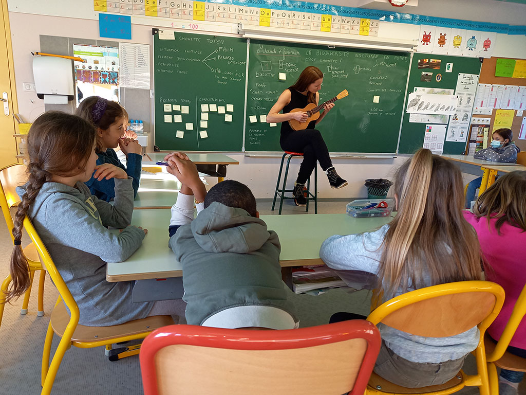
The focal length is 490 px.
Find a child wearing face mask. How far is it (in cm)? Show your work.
Location: (494, 154)
Edge pixels: (465, 207), (510, 129)
Size in pixels = √((510 − 465)² + (207 − 129)²) = 90 px
Actual size ≈ 84.5 cm
Distance from the camera = focal length × actual size / size in pixels = 490 × 84.5 / 90 = 460.1 cm
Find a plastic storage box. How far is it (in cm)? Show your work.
Location: (371, 212)
Edge pixels: (345, 210), (392, 207)
Size in pixels = √((392 − 345)² + (210 − 207)²) = 47 px
Actual size ≈ 23.8 cm
Distance from the camera = focal length × actual size / size in pixels = 490 × 23.8 / 47 = 248.1 cm
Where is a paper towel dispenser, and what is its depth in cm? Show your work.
Location: (53, 78)
Edge pixels: (43, 56), (66, 102)
Size in pixels = √((66 − 43)² + (102 − 56)²) = 51 px
Actual size ≈ 43.9 cm
Distance from the camera = focal length × actual size / size in pixels = 490 × 43.9 / 51 = 421.8 cm
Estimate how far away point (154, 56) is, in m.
4.438
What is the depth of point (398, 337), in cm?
174.6
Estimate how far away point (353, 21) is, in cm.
484.6
